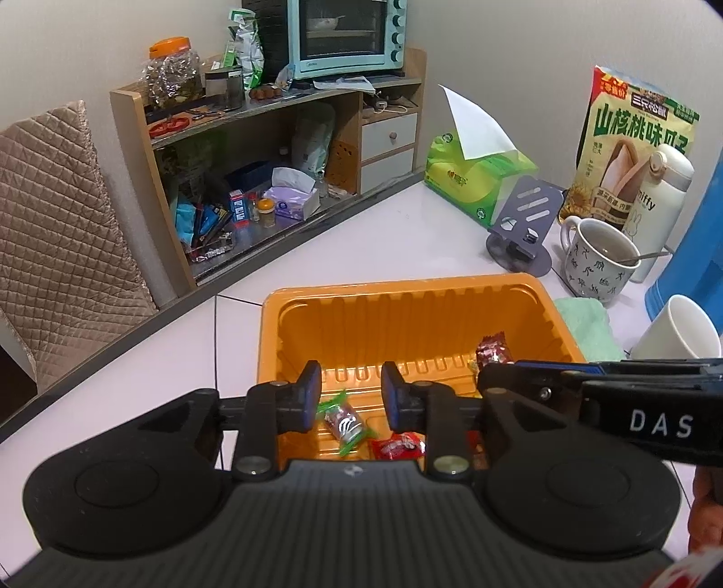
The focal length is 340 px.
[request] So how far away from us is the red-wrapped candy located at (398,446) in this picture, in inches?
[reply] 7.6 inches
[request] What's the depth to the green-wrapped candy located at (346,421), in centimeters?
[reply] 21.4 centimeters
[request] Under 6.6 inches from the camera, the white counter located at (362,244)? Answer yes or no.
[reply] No
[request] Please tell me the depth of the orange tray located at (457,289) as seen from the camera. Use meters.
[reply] 0.237 meters
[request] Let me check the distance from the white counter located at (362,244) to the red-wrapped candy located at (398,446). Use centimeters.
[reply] 23.8 centimeters
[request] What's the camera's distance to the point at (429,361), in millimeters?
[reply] 267 millimeters
